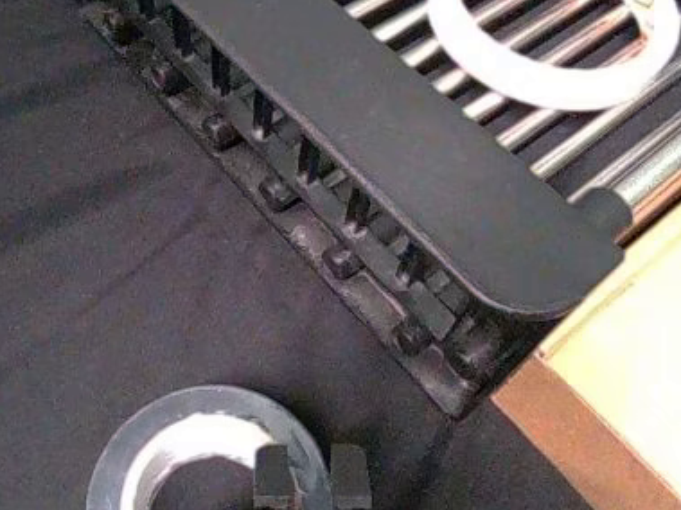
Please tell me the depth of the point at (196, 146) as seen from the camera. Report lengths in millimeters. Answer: Roughly 251 mm.
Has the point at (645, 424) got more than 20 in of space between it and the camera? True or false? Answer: False.
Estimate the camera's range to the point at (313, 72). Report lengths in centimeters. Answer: Roughly 15.8 cm.
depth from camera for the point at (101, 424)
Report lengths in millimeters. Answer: Roughly 197 mm.
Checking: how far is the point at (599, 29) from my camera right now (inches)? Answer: Roughly 11.1 in.
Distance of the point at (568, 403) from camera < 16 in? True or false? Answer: True.
